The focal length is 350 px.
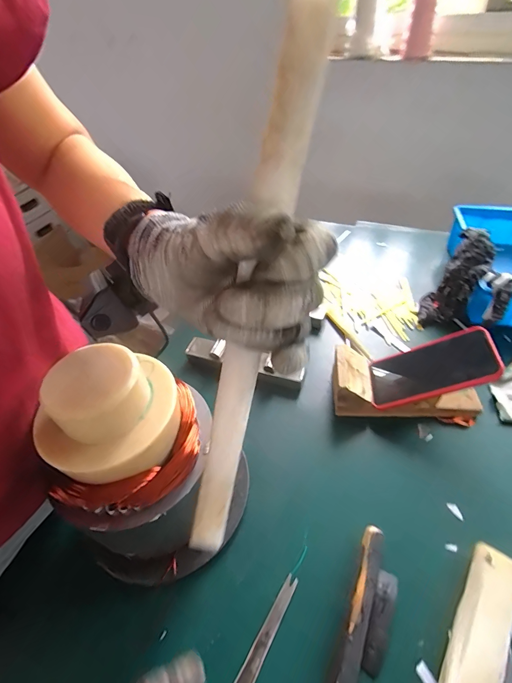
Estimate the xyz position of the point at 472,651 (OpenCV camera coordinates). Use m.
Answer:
(0.195, 0.276, 0.311)

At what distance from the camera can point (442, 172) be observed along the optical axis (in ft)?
4.148

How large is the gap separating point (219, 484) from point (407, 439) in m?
0.346

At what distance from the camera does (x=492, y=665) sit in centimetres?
29.9

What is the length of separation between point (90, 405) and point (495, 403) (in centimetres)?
52.5

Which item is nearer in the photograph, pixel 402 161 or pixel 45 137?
pixel 45 137

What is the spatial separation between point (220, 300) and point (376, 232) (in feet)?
2.555

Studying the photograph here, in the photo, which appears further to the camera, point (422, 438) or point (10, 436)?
point (422, 438)

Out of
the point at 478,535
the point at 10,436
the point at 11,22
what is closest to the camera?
the point at 11,22

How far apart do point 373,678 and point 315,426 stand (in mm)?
263

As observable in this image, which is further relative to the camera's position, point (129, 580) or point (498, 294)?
point (498, 294)

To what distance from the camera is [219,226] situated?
148 millimetres

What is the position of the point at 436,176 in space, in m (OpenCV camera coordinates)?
(0.707, -0.648, 1.294)

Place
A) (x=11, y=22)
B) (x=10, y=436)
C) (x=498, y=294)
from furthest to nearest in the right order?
(x=498, y=294), (x=10, y=436), (x=11, y=22)

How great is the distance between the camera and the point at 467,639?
12.54 inches

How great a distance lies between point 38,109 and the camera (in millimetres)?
281

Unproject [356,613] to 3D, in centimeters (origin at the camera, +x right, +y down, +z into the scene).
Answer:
(9.8, 26.0, 34.0)

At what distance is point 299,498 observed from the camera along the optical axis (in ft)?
1.519

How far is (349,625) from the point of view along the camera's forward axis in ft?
1.099

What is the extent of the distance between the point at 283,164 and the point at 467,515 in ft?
1.466

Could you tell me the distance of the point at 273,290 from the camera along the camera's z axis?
15.7cm

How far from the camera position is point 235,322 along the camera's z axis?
16.5cm

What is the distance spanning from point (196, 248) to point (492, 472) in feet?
1.553
